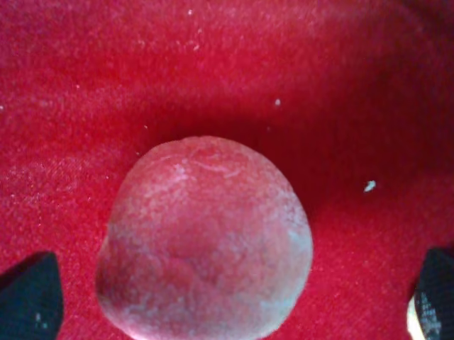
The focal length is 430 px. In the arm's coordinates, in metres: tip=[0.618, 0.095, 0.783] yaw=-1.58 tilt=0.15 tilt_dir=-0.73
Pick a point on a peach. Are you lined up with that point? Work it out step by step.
Peach: pixel (206, 255)
Going straight down, the gripper lands at: (242, 277)
Error right in the picture ≈ -0.011 m
Error up in the picture ≈ 0.012 m
Picture right, in the arm's axes = (cos(yaw), sin(yaw)) = (cos(-1.58), sin(-1.58)) = (-0.009, -1.000)
Picture up, in the arm's axes = (-sin(yaw), cos(yaw)) = (1.000, -0.009)
Move = error right × picture right + error up × picture up = -0.011 × (-0.009, -1.000) + 0.012 × (1.000, -0.009) = (0.012, 0.011) m
New position = tip + move = (0.618, 0.095) + (0.012, 0.011) = (0.630, 0.106) m
Length of the move = √(0.012² + 0.011²) = 0.016 m
Lined up (within 0.02 m)? 0.016 < 0.02, so yes
